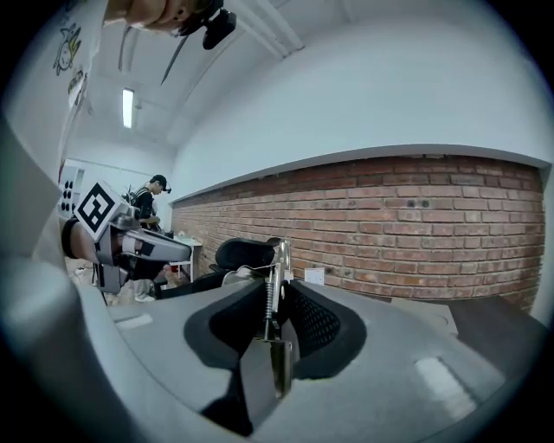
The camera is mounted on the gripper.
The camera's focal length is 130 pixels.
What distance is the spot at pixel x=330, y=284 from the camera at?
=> Approximately 24.4 in
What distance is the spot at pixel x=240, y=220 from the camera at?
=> Approximately 43.2 in
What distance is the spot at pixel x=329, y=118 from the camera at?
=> Approximately 21.9 in
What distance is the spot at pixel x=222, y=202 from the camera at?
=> Approximately 51.6 in
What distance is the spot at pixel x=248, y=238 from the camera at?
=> Approximately 40.2 in
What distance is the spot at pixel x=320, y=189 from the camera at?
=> Approximately 27.7 in
